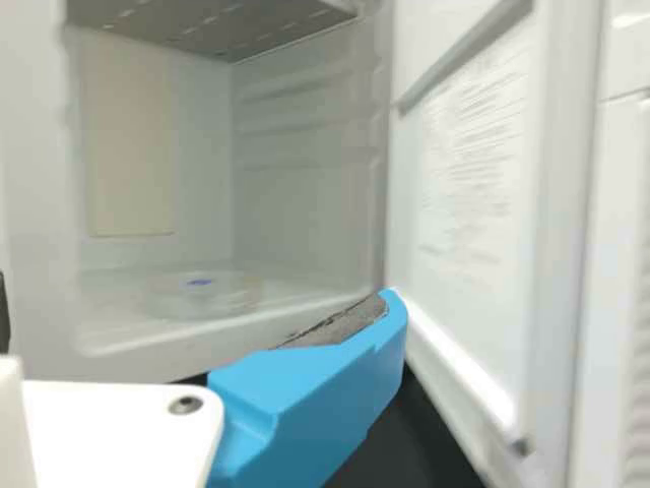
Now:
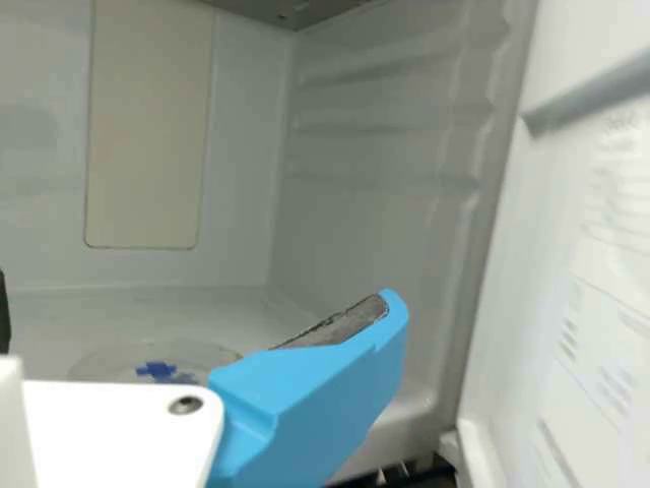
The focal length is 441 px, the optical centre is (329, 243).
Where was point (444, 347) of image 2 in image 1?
[369, 254]
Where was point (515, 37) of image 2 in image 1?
[383, 63]
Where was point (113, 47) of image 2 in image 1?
[97, 83]
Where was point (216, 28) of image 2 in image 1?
[172, 64]
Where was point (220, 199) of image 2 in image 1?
[188, 194]
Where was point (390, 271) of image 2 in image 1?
[329, 219]
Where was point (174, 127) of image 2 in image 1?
[148, 140]
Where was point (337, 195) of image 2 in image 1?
[282, 177]
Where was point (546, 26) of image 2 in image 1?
[397, 58]
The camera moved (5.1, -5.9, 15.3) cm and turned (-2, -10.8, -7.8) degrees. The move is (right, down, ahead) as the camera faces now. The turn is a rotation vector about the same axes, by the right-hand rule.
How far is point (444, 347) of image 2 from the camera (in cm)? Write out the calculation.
In image 1: (369, 254)
Lens distortion: small
Without the rotation = (369, 254) rotated by (2, 10.8, 7.8) degrees = (454, 250)
Shift in y = 250 − 347 = -97 px
Pixels from centre = 250 − 243 = 7 px
Depth = (focal length × move down − pixels from centre × move ahead) / shift = (441 × (-5.9) − 7 × 15.3) / (-97) = (-2601.9 − 107.1) / (-97) = -2709 / (-97) = 27.9 cm
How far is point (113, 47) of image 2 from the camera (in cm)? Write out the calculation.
In image 1: (97, 83)
Lens distortion: small
Without the rotation = (97, 83) rotated by (2, 10.8, 7.8) degrees = (215, 54)
Shift in x = 215 − 113 = 102 px
Pixels from centre = 215 − 329 = -114 px
Depth = (focal length × move right − pixels from centre × move ahead) / shift = (441 × 5.1 − (-114) × 15.3) / 102 = (2249.1 − (-1744.2)) / 102 = 3993.3 / 102 = 39.1 cm
